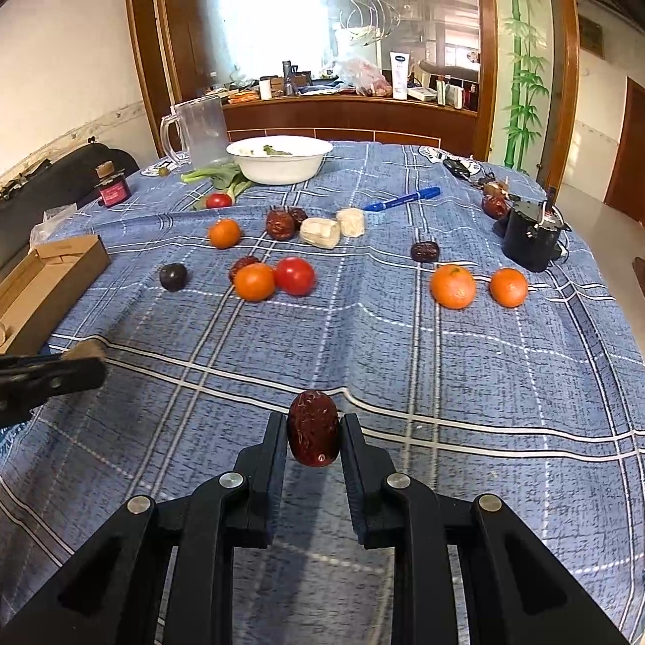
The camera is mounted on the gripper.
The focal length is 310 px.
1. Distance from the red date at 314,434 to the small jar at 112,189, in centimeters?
59.1 cm
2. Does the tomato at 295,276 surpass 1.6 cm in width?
yes
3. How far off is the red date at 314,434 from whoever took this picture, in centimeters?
11.2 cm
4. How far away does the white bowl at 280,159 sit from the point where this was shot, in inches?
13.1 in
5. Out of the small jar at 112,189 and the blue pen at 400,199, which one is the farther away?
the small jar
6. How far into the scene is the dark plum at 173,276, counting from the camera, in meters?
0.245 m
